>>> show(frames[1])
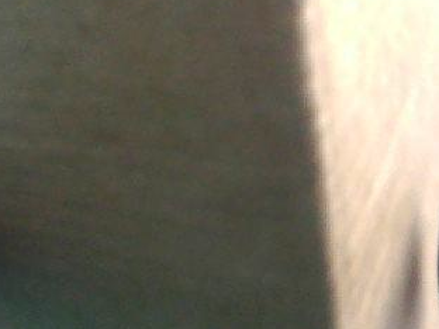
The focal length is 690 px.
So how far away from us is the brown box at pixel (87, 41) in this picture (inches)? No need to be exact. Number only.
3
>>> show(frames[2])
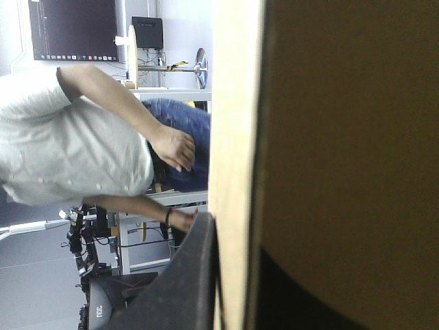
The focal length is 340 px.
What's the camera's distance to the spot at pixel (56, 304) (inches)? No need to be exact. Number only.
111
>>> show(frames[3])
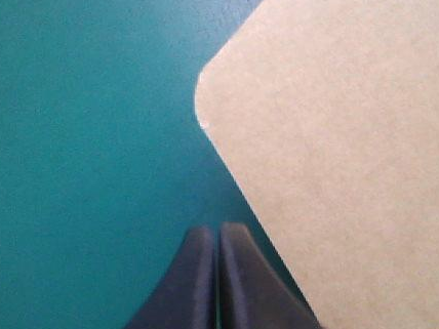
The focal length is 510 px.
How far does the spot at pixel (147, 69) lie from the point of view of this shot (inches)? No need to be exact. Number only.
11
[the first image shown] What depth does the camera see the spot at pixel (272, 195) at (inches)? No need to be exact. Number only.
3
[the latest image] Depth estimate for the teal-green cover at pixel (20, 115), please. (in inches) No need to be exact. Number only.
11
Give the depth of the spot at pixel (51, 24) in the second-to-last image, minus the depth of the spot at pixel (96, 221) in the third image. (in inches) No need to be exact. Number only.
154
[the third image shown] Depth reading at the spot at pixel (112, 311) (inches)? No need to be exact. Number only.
11
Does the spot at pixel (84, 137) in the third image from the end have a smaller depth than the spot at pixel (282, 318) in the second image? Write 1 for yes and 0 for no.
0
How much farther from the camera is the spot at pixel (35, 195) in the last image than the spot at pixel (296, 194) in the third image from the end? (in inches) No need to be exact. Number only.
8
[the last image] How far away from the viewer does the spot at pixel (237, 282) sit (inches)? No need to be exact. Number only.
4
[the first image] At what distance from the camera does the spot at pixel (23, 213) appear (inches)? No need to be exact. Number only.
4
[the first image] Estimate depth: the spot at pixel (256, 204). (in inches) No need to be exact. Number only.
3
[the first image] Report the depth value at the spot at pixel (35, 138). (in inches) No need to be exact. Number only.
4
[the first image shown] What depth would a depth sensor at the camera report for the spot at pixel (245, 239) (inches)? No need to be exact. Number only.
4
